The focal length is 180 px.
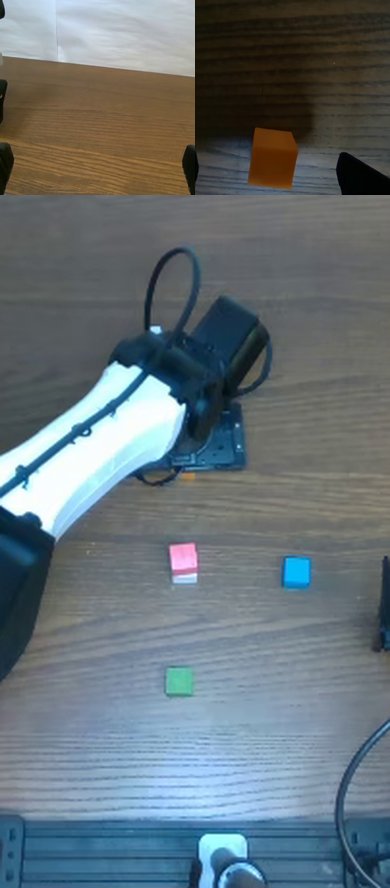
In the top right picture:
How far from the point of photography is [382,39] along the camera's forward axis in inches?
4.82

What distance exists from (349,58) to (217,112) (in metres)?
0.096

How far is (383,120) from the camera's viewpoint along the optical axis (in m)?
0.135

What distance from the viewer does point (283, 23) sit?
0.110 metres

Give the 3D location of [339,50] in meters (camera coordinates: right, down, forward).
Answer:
(0.030, -0.031, 0.119)

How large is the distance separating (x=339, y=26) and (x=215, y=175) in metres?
0.135

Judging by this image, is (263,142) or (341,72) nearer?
(263,142)

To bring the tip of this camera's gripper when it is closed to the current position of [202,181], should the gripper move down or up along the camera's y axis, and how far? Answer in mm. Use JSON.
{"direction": "down", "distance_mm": 28}

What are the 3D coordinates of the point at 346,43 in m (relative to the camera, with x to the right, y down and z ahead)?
(0.034, -0.035, 0.119)

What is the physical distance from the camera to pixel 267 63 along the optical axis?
4.46 inches

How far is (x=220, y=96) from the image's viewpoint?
112mm

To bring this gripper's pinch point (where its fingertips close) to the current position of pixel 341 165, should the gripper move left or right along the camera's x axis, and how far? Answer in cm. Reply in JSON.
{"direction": "right", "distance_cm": 3.9}

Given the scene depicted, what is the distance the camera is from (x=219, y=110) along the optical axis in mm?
114

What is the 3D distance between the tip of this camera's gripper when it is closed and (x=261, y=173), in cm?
0.8

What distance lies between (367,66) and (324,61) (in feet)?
0.097

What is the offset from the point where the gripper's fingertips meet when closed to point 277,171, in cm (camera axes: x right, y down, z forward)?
(0.6, 0.6, 0.3)

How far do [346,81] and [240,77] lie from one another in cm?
7.1

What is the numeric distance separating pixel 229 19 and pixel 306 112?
0.079m

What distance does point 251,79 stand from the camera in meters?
0.114

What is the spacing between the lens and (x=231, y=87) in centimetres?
11.3

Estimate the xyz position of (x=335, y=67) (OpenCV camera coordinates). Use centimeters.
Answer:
(2.7, -2.0, 12.1)

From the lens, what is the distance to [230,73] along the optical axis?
0.111 metres

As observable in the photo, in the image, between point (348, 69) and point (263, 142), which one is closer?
point (263, 142)

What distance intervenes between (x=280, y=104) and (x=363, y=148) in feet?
0.227
